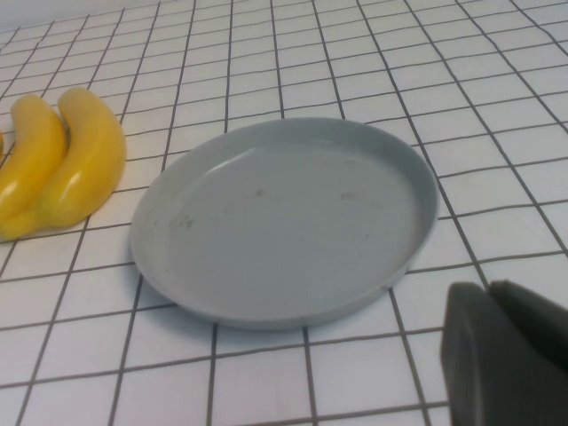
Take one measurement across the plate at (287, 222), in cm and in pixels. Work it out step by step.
Actual size: about 19.0 cm
Opposite edges: (131, 248), (436, 199)
Size in pixels = sqrt((436 - 131)^2 + (248 - 199)^2) = 309 px
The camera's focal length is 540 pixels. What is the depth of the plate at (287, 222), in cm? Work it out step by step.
Depth = focal length * actual size / size in pixels = 540 * 19.0 / 309 = 33.2 cm
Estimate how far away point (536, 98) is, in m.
0.415
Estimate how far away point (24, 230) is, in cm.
38.3
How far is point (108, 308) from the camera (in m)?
0.326
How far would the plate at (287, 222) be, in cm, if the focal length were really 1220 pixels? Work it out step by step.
Depth = focal length * actual size / size in pixels = 1220 * 19.0 / 309 = 75.0 cm
